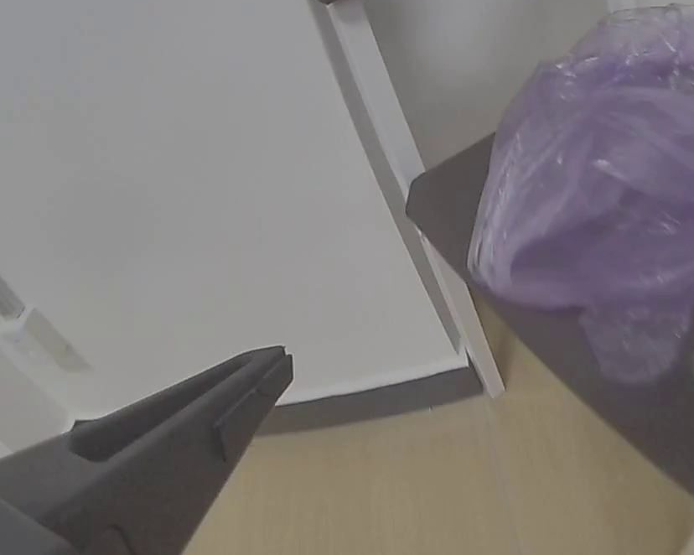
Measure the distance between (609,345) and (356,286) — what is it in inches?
14.40

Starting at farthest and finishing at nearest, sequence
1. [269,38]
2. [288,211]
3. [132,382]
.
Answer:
[132,382]
[288,211]
[269,38]

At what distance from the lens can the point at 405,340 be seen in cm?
60.9

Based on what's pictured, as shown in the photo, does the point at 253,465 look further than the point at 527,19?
Yes

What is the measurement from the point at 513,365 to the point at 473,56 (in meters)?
0.52

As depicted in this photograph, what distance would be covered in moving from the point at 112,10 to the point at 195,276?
1.042 ft

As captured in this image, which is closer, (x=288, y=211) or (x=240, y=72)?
(x=240, y=72)

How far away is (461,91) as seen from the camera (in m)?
0.64

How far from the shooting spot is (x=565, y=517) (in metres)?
0.52

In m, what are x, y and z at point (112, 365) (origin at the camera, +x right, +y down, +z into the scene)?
(-0.389, 0.160, 0.734)

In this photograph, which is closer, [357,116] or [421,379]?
[357,116]

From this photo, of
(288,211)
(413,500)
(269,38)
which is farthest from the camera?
(413,500)

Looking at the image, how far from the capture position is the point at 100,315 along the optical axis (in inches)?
25.55

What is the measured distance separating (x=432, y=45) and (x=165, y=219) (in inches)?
17.68

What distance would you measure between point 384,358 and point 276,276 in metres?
0.20

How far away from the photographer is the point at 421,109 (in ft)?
2.18

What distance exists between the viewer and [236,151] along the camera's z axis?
0.44 m

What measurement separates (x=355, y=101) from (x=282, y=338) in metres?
0.35

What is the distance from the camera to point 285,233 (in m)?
0.50

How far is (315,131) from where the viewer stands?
415 mm

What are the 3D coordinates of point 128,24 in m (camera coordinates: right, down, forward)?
(-0.222, -0.216, 0.361)

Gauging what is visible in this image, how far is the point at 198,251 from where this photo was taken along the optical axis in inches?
21.19

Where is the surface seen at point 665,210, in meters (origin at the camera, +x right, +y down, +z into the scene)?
(0.162, -0.026, 0.183)
